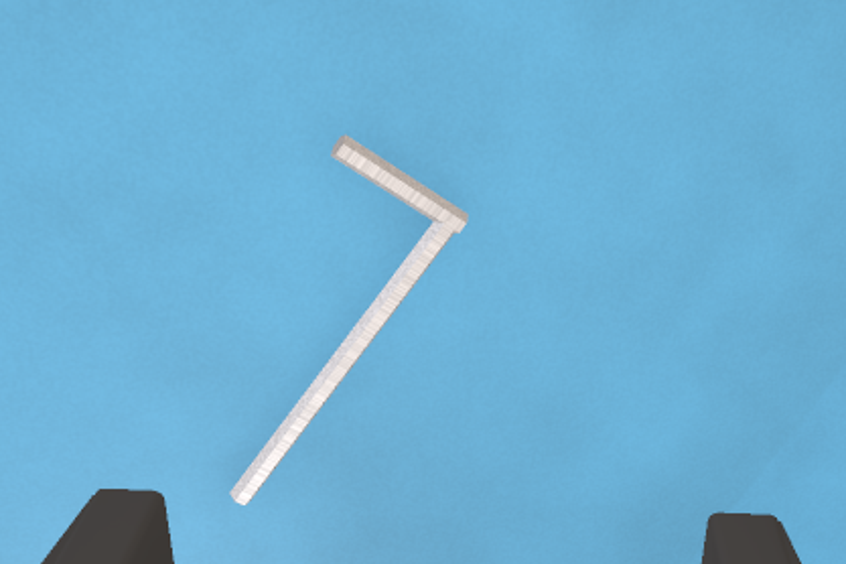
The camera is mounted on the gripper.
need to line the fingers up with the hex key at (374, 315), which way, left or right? left
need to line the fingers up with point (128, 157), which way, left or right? left
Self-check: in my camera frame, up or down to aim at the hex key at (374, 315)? up
